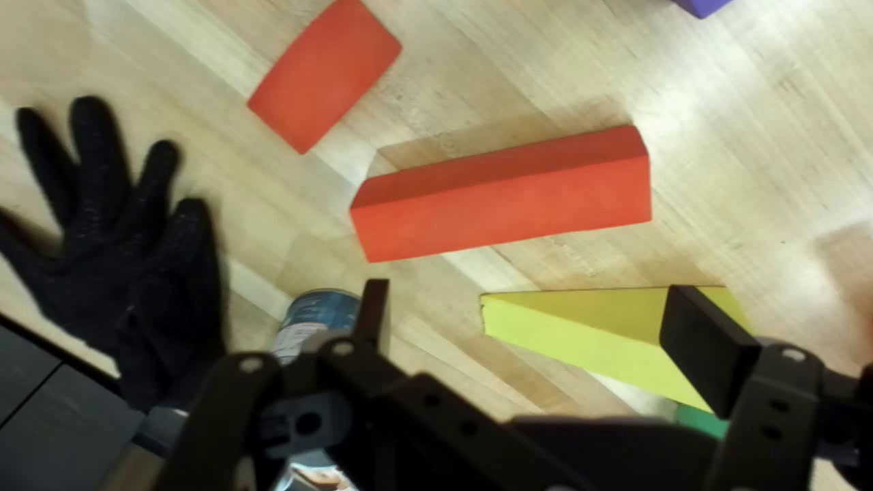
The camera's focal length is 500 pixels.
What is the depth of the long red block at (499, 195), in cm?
24.2
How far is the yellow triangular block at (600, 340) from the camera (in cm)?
30.8
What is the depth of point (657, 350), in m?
0.272
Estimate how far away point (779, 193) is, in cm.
26.4
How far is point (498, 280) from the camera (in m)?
0.321
